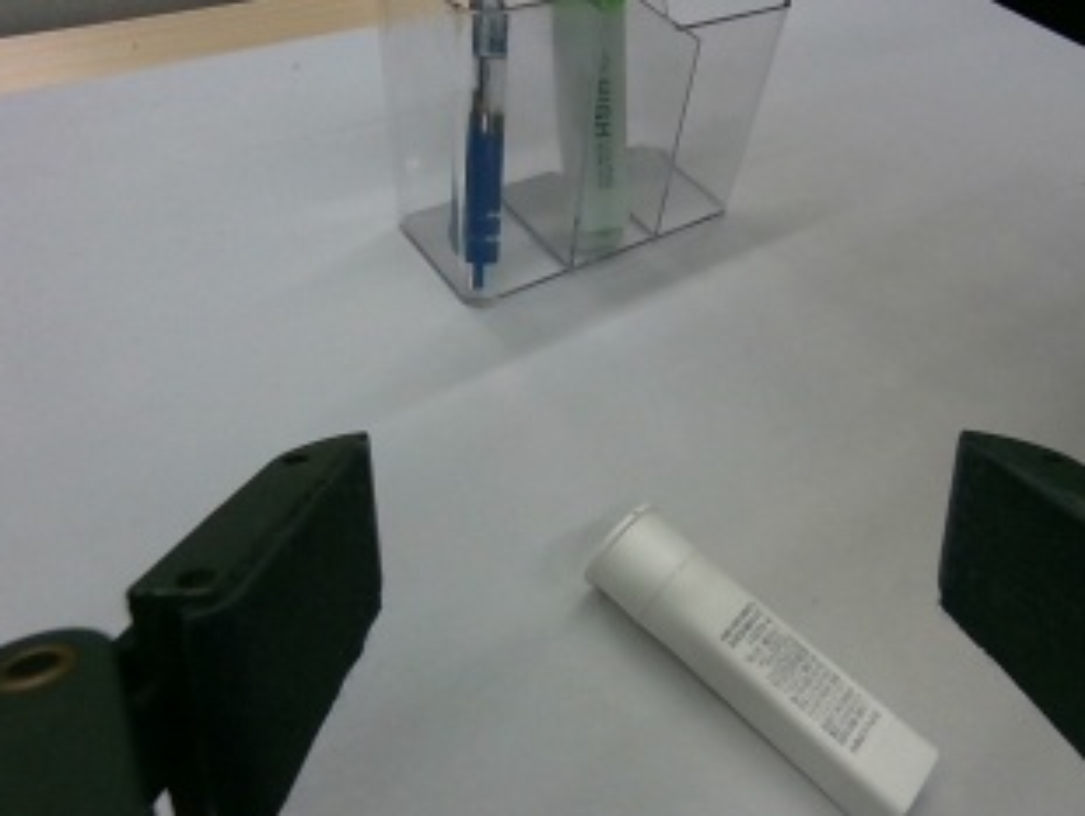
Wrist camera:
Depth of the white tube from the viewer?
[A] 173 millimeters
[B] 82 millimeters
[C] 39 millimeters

A

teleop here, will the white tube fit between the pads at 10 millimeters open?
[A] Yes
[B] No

B

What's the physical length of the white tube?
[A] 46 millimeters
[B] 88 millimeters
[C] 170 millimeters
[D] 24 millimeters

B

